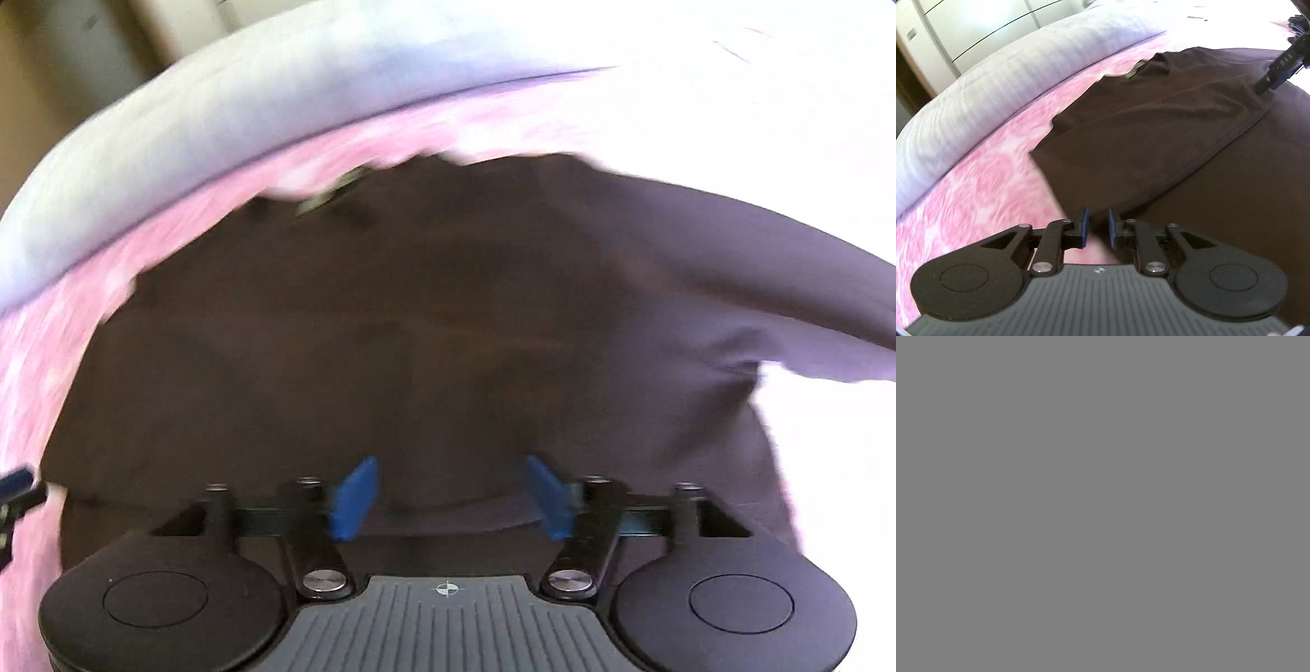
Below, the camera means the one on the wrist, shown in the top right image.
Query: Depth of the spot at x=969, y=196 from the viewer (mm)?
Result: That's 310 millimetres.
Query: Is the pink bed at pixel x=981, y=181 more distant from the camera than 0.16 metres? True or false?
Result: True
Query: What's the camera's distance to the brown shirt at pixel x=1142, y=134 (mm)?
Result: 264 millimetres from the camera.
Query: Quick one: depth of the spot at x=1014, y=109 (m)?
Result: It's about 0.406 metres away.
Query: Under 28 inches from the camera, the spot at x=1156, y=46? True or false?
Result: True
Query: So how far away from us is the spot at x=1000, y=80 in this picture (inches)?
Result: Estimated at 14.7 inches.
